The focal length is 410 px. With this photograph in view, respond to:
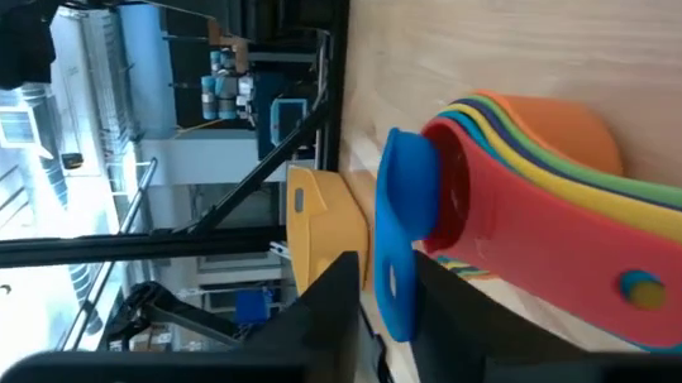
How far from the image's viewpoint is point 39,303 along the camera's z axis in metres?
3.692

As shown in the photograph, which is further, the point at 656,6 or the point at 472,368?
the point at 656,6

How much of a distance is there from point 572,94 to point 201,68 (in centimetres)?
457.6

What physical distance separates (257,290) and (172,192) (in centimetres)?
163.4

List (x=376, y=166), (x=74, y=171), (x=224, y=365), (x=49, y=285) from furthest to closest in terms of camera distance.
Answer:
(x=74, y=171) → (x=49, y=285) → (x=376, y=166) → (x=224, y=365)

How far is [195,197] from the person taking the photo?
4965mm

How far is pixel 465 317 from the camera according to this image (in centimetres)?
6.8

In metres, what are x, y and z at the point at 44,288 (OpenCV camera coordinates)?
(-2.789, 0.919, 3.790)

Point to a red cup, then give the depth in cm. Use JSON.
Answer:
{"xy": [527, 239], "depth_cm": 13.2}

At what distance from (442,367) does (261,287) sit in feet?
14.999

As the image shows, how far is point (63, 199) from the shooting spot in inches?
155.76

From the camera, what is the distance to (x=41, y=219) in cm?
378.1

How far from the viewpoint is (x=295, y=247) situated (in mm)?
637

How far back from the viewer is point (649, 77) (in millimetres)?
157

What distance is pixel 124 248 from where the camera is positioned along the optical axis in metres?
0.628

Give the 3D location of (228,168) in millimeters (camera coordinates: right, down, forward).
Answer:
(-1358, -272, 4943)

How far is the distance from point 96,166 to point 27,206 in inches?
31.05

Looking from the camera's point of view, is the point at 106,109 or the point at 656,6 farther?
the point at 106,109
